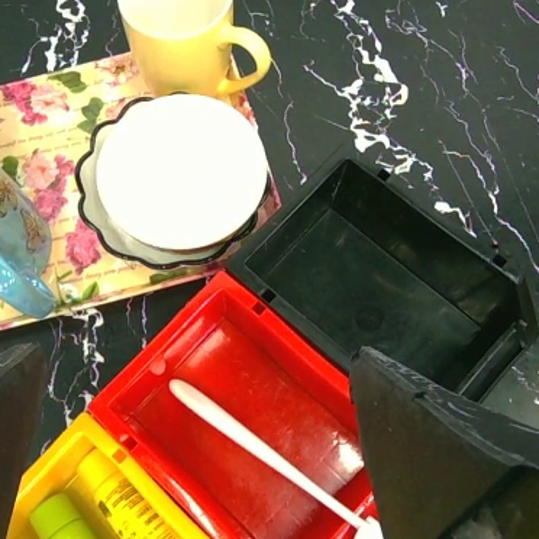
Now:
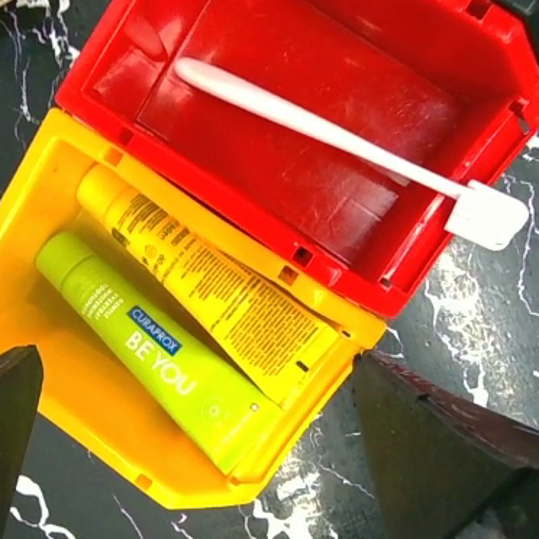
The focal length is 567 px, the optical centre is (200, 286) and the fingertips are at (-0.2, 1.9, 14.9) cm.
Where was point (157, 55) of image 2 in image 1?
[160, 375]
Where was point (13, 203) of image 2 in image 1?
[35, 475]
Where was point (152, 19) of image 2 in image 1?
[164, 359]
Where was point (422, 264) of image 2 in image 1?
out of view
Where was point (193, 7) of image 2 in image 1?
[190, 346]
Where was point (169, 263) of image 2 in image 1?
out of view
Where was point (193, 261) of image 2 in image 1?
out of view
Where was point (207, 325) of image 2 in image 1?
out of view
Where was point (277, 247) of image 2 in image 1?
out of view
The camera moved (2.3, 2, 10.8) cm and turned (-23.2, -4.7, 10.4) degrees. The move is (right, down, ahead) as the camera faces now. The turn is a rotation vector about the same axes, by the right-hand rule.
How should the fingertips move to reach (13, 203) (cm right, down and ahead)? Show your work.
In image 1: (35, 475)
Lens distortion: small
With the camera's turn undone = (35, 475) rotated by (23.2, 4.7, -10.4) degrees = (106, 259)
Disparity in x = 106 - 13 = 93 px
Pixels from centre = 106 - 200 = -94 px
Depth = (focal length * move right - pixels from centre * move ahead) / disparity = (567 * 2.3 - (-94) * 10.8) / 93 = (1304.1 - (-1015.2)) / 93 = 2319.3 / 93 = 24.9 cm
Right of the camera = (x - centre x) * depth / focal length = (13 - 200) * 24.9 / 567 = -8.2 cm
Down from the camera = (y - centre y) * depth / focal length = (203 - 286) * 24.9 / 567 = -3.6 cm
Offset = (right, down, depth) - fingertips = (-8.2, -3.6, 24.9) - (-0.2, 1.9, 14.9) = (-8.0, -5.5, 10.0) cm
Would the fingertips close on that exact spot? no
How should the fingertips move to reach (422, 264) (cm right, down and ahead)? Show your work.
In image 1: out of view, so can't triangulate
Estimated depth ~ 26.2 cm
Right of the camera = (x - centre x) * depth / focal length = (422 - 200) * 26.2 / 567 = 10.3 cm
Down from the camera = (y - centre y) * depth / focal length = (264 - 286) * 26.2 / 567 = -1.0 cm
Offset = (right, down, depth) - fingertips = (10.3, -1.0, 26.2) - (-0.2, 1.9, 14.9) = (10.5, -2.9, 11.3) cm
Would the fingertips close on that exact spot? no
